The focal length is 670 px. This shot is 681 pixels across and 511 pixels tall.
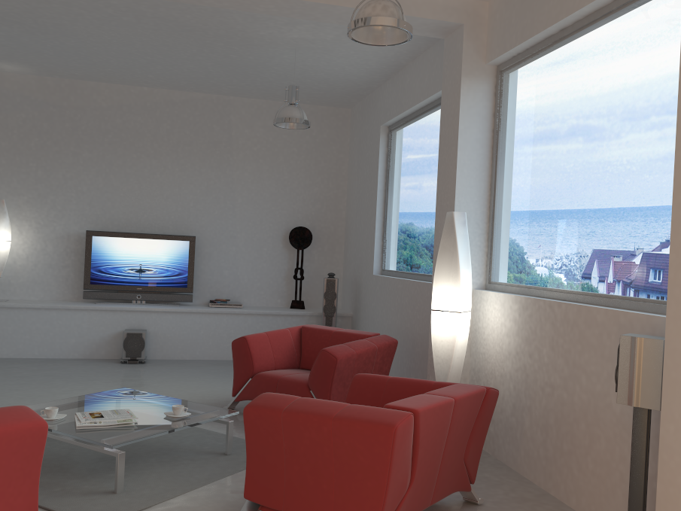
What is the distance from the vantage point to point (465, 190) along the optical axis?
209 inches

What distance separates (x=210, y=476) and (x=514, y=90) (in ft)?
11.6

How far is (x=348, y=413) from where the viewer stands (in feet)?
10.1

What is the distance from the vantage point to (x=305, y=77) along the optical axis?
792cm

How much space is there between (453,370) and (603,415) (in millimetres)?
1322

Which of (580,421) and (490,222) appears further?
(490,222)

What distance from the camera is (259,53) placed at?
705cm

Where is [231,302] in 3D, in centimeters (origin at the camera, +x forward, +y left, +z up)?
(908, 148, -63)

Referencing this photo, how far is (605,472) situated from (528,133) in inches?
95.4

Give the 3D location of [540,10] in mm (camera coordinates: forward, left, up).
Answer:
(4551, -1364, 1667)

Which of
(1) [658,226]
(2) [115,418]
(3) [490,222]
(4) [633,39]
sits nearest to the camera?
(1) [658,226]

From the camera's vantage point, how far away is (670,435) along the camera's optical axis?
291 cm

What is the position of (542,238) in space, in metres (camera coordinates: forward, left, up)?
(4.62, -1.40, 0.12)

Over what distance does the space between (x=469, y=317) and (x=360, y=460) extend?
2151 mm

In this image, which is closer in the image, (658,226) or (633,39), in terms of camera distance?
(658,226)

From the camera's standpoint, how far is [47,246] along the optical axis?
338 inches

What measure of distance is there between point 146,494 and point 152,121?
613 centimetres

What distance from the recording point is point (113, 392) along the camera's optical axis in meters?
5.07

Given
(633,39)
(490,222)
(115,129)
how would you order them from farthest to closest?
(115,129)
(490,222)
(633,39)

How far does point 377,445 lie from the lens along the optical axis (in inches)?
116

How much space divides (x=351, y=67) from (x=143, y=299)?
3.96m

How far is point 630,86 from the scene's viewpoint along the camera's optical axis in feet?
12.4

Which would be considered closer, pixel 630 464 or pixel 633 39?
pixel 630 464
